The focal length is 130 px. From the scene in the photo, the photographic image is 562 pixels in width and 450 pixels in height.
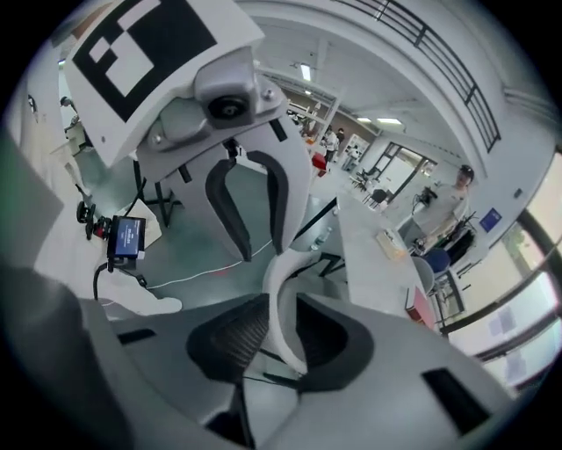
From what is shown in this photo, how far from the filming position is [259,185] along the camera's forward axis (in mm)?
1922

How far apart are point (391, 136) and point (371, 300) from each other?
678.7cm

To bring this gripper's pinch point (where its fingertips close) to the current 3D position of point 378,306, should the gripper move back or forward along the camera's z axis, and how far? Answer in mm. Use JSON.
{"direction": "forward", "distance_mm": 278}

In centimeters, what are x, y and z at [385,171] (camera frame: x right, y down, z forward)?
(390.3, -211.7, 411.0)

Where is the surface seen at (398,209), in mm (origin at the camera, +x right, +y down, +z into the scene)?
(3199, -490, 2979)

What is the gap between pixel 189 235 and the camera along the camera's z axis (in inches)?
41.09

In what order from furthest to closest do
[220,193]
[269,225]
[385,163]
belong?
1. [385,163]
2. [269,225]
3. [220,193]

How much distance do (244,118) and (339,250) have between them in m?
1.773

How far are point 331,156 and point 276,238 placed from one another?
16.685 ft

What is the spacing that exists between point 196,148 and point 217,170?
0.023m

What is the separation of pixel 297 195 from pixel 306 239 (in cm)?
149.8

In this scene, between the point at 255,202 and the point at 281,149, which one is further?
the point at 255,202

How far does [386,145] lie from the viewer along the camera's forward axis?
4.091 metres

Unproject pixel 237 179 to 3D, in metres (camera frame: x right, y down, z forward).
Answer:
(-0.668, -0.702, 1.840)

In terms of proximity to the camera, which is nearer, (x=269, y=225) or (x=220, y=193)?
(x=220, y=193)

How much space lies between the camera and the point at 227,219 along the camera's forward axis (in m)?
0.110

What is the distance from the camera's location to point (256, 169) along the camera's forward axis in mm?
2220

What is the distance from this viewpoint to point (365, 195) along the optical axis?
4326 millimetres

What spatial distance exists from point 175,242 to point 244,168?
1.647 metres

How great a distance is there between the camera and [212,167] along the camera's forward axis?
89 millimetres

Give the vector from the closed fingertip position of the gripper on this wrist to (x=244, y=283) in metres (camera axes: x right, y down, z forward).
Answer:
(-0.294, 0.390, 0.872)

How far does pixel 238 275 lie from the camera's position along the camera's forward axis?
0.998 m

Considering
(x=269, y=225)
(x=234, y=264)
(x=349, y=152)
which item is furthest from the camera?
(x=349, y=152)

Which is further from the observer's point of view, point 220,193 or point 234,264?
point 234,264

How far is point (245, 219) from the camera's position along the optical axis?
56.68 inches

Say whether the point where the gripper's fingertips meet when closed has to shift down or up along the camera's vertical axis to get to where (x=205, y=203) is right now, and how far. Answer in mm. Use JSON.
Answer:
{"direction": "up", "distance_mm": 73}

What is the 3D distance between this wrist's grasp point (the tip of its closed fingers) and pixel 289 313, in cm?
54.3
